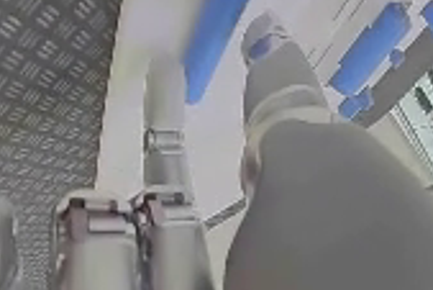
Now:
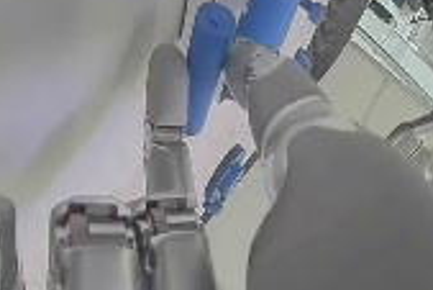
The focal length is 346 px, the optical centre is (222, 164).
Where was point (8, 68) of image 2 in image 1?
out of view
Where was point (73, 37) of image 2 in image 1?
out of view
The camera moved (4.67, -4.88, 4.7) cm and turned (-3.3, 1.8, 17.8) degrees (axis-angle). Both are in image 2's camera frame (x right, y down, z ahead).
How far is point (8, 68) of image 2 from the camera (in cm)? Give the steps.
In image 1: out of view, so can't triangulate
Depth ≈ 8.2 cm
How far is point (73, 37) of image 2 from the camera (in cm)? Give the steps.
In image 1: out of view, so can't triangulate
Depth ≈ 9.7 cm
